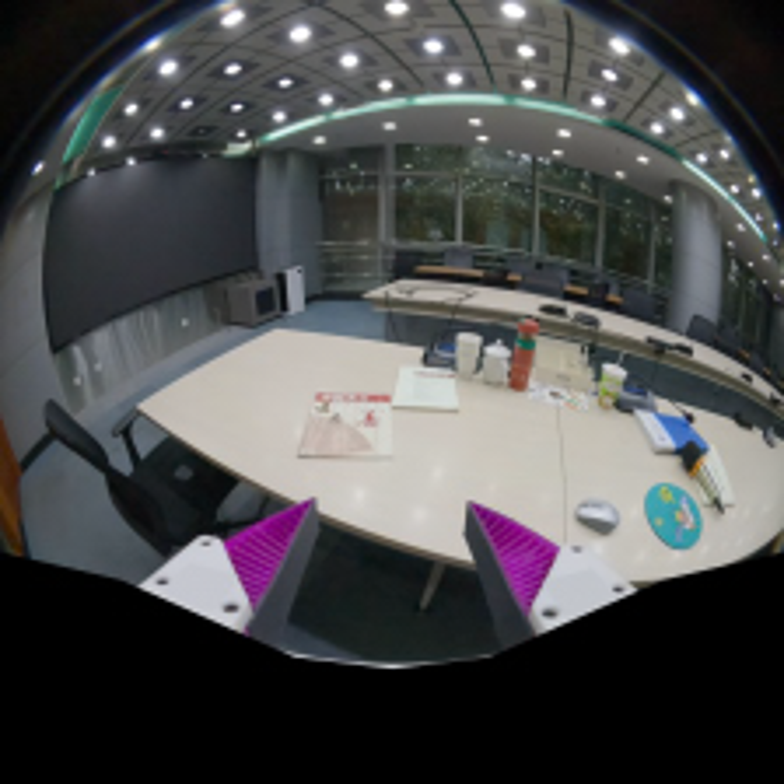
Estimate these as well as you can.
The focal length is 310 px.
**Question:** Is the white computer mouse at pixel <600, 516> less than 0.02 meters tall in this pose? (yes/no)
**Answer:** No.

